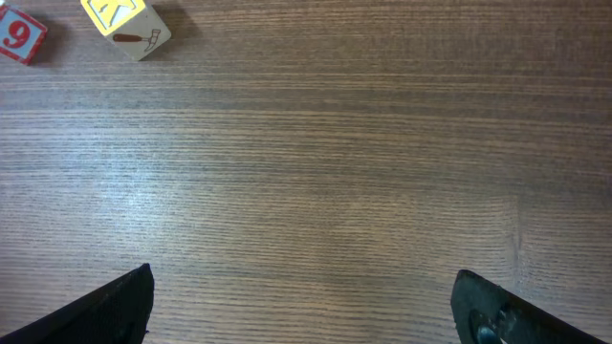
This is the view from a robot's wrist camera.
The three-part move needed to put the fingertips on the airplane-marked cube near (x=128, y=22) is 99 mm left, 75 mm up and 120 mm forward.
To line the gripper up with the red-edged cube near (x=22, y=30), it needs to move 178 mm left.
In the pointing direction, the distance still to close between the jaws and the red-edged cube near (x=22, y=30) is 140 mm.
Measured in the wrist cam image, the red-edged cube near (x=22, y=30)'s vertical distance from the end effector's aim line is 71 mm up.
